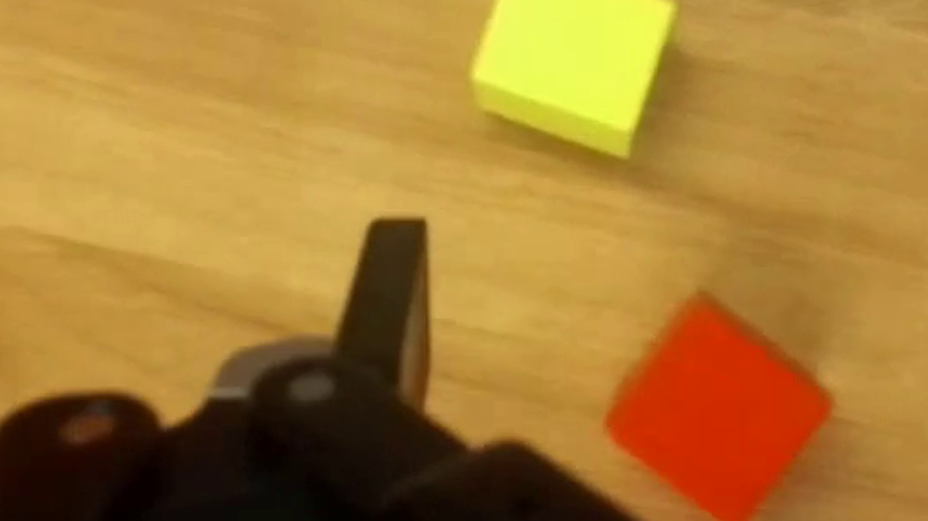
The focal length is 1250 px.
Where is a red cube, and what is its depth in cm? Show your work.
Pixel: (721, 409)
Endpoints: (647, 359), (789, 466)
Span in pixels = sqrt((789 - 647)**2 + (466 - 359)**2) = 178 px
Real span ~ 3.4 cm
Depth = focal length * real span / span in pixels = 1250 * 3.4 / 178 = 23.9 cm
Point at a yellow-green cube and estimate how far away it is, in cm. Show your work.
Pixel: (578, 31)
Endpoints: (487, 25), (652, 80)
Span in pixels = sqrt((652 - 487)**2 + (80 - 25)**2) = 174 px
Real span ~ 3.4 cm
Depth = focal length * real span / span in pixels = 1250 * 3.4 / 174 = 24.4 cm
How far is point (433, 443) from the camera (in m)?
0.11
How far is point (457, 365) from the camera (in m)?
0.28
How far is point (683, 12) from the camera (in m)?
0.27
